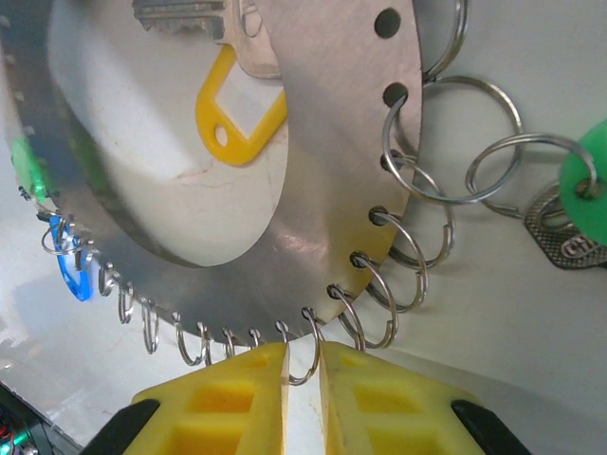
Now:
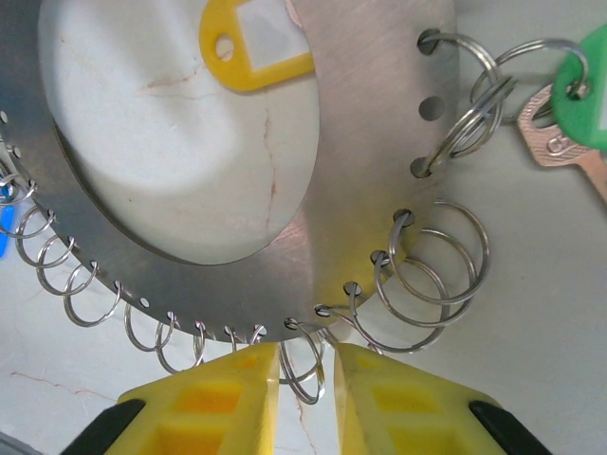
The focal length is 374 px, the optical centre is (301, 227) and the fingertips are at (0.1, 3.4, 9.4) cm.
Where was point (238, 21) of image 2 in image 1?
[220, 108]
